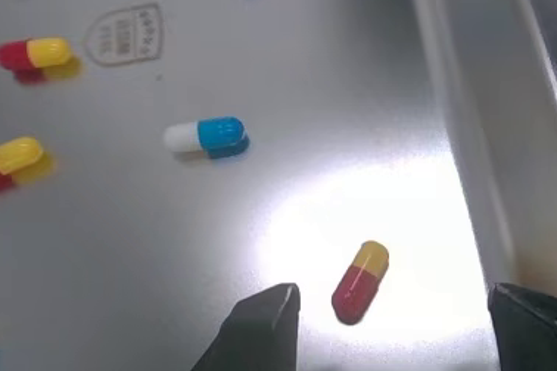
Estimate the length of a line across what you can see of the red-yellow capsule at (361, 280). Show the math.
Real size ~ 2.0 cm
Edge pixels: (339, 321), (382, 245)
Apparent size = sqrt((382 - 339)**2 + (321 - 245)**2) = 87 px
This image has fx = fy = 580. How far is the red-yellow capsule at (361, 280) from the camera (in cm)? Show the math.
Depth = focal length * real size / apparent size = 580 * 2.0 / 87 = 13.3 cm
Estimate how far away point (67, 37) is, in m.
0.165
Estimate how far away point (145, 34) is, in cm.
16.3
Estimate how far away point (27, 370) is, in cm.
13.5
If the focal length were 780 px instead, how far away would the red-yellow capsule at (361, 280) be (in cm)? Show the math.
Depth = focal length * real size / apparent size = 780 * 2.0 / 87 = 17.9 cm
